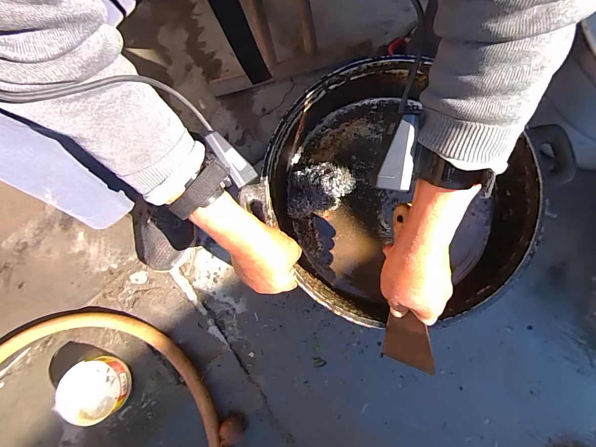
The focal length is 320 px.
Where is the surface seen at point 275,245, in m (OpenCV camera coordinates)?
(-0.027, 0.027, 0.389)

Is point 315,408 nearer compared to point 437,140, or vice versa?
point 437,140

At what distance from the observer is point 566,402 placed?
577 millimetres

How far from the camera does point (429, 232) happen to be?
0.309 m

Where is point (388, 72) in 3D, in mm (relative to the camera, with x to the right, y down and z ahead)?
(136, -228, 483)

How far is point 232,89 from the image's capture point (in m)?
0.691

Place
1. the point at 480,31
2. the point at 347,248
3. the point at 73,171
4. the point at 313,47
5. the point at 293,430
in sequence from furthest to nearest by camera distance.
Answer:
the point at 313,47
the point at 293,430
the point at 347,248
the point at 73,171
the point at 480,31

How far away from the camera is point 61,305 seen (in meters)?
0.629

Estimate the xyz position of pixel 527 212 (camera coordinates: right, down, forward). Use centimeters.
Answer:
(32.2, -1.5, 45.1)

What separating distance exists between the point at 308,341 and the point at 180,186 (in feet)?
1.348

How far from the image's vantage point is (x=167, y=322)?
24.73 inches

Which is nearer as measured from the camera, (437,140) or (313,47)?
(437,140)

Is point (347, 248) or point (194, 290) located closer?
point (347, 248)

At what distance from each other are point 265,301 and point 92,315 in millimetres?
326

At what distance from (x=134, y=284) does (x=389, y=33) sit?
2.475 ft

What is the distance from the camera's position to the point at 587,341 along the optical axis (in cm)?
59.2

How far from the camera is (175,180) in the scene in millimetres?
318

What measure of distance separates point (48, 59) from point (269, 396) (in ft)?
1.913

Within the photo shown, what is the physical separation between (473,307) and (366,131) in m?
0.310

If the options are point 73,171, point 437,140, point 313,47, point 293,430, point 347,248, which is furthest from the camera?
point 313,47

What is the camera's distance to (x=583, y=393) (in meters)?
0.578

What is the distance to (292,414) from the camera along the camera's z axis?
23.08 inches

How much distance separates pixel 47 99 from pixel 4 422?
0.712m
